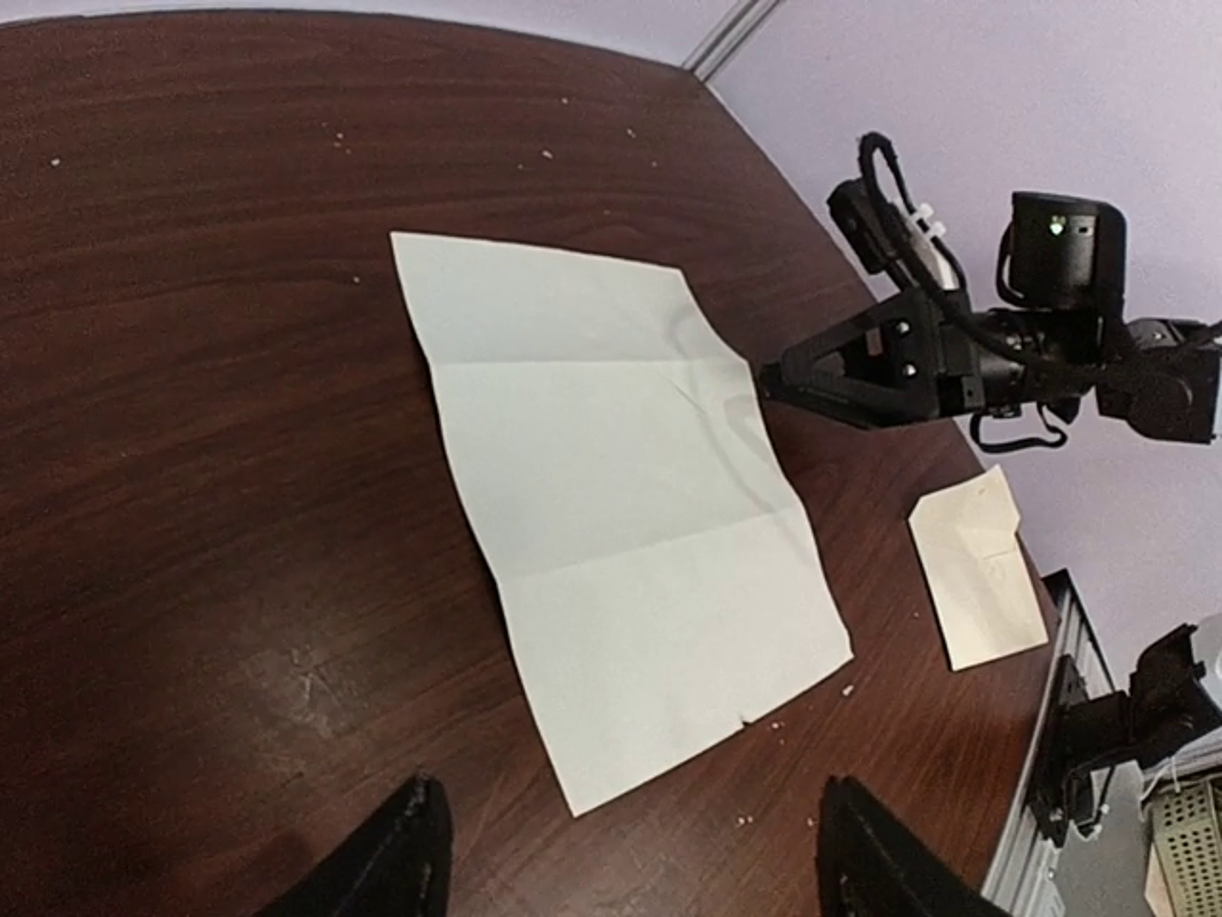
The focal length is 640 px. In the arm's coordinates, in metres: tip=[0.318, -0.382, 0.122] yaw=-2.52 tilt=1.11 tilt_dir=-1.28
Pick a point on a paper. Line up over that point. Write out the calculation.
Paper: at (638, 516)
Going straight down, the gripper lands at: (426, 820)
Error right in the image ≈ 0.076 m
Error up in the image ≈ 0.133 m
Image right, in the arm's axes = (cos(yaw), sin(yaw)) = (cos(-2.52), sin(-2.52)) = (-0.813, -0.582)
Image up, in the arm's axes = (-sin(yaw), cos(yaw)) = (0.582, -0.813)
Move = error right × image right + error up × image up = 0.076 × (-0.813, -0.582) + 0.133 × (0.582, -0.813) = (0.016, -0.152) m
Target = tip + move = (0.318, -0.382) + (0.016, -0.152) = (0.334, -0.534) m
Distance to move = √(0.016² + (-0.152)²) = 0.153 m
Lined up already (within 0.02 m)? 0.153 ≥ 0.02, so no
